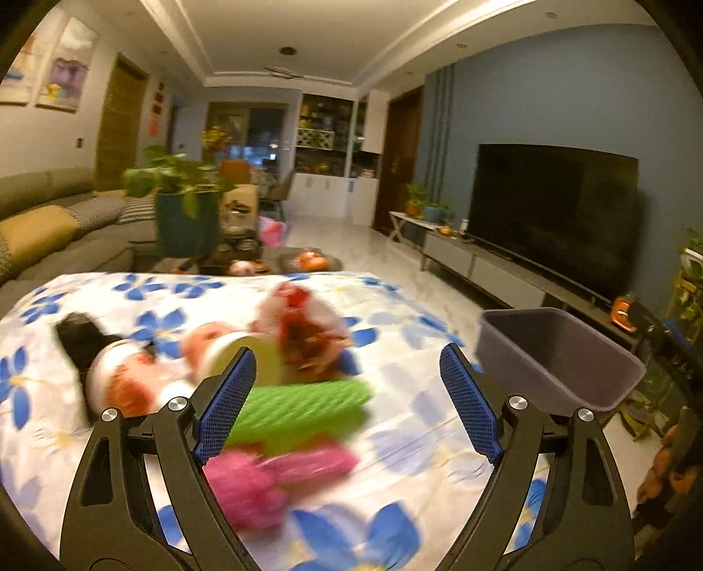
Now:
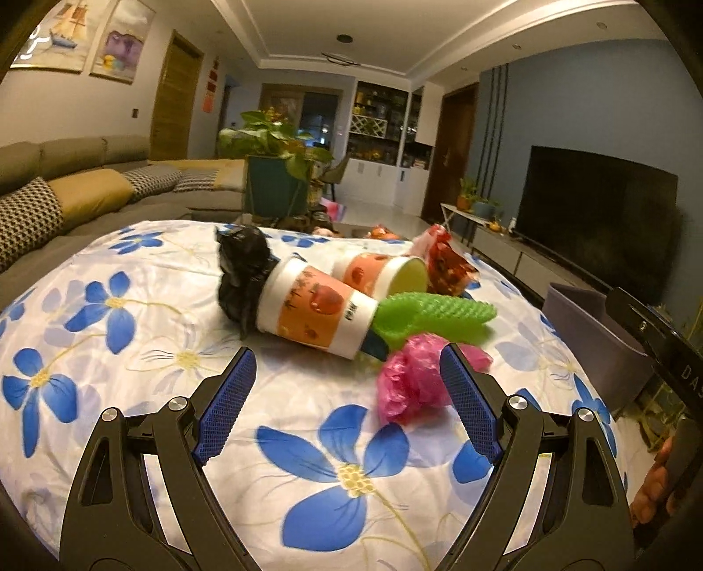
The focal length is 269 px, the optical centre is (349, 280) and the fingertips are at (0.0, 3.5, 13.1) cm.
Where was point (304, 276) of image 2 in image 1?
[118, 371]
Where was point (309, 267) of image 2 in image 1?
[131, 356]
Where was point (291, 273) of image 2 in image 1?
[107, 367]
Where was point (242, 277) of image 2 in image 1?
[80, 365]
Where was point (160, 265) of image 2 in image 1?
[50, 339]
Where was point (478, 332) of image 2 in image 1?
[348, 420]
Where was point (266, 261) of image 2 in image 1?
[103, 345]
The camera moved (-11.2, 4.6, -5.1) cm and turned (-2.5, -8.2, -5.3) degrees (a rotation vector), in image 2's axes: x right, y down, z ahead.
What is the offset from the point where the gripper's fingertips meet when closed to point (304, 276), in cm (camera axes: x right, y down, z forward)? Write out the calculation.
Same point in image 1: (118, 371)
Lens distortion: too large to triangulate
Estimated depth ≈ 20.1 cm
Right of the camera = (x - centre x) * depth / focal length = (304 - 349) * 20.1 / 269 = -3.4 cm
Down from the camera = (y - centre y) * depth / focal length = (276 - 280) * 20.1 / 269 = -0.3 cm
From the fingertips = (right, down, depth) - fingertips = (-3.4, -0.3, 20.1) - (0.0, 3.5, 13.1) = (-3.4, -3.8, 7.0) cm
Would closing now pinch that exact spot? no
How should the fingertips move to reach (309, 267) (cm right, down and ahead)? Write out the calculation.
Same point in image 1: (131, 356)
Lens distortion: too large to triangulate
Estimated depth ≈ 21.4 cm
Right of the camera = (x - centre x) * depth / focal length = (309 - 349) * 21.4 / 269 = -3.2 cm
Down from the camera = (y - centre y) * depth / focal length = (267 - 280) * 21.4 / 269 = -1.0 cm
From the fingertips = (right, down, depth) - fingertips = (-3.2, -1.0, 21.4) - (0.0, 3.5, 13.1) = (-3.2, -4.5, 8.3) cm
Would closing now pinch that exact spot? no
